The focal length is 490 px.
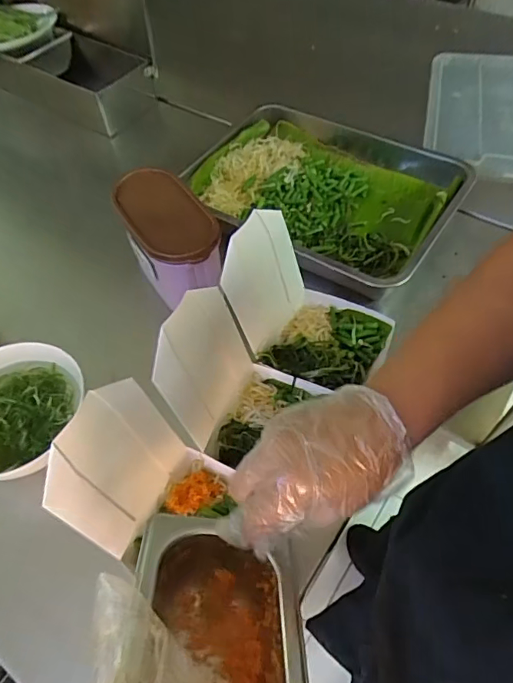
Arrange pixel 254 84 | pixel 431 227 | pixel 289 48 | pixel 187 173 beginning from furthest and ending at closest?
pixel 254 84 > pixel 289 48 > pixel 187 173 > pixel 431 227

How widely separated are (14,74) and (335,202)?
2.163 feet

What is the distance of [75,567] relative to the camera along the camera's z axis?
1.640 ft

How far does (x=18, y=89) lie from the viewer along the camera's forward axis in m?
0.939

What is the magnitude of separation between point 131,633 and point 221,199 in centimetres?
60.2

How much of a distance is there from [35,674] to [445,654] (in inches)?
14.62

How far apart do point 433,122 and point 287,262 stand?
548mm

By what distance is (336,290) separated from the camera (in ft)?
2.195

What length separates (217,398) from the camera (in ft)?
1.658

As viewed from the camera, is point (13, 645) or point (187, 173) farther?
point (187, 173)

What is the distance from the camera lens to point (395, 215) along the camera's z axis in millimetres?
740

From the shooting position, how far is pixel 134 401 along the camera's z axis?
0.415 m

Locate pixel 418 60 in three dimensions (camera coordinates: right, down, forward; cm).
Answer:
(38.6, -67.1, 116.0)

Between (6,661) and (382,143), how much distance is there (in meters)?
0.806

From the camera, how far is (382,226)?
2.419ft

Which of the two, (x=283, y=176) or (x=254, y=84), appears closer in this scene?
(x=283, y=176)

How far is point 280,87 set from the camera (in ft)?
4.345

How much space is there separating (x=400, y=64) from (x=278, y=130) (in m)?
0.564

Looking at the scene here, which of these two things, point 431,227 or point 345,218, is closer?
point 431,227

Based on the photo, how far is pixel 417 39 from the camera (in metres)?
1.112

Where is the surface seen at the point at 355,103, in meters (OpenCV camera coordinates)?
(0.268, -0.642, 1.310)

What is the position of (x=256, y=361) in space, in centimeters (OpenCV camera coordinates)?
(0.0, 2.3, 55.3)

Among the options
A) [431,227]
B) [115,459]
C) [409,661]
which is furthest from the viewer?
[431,227]
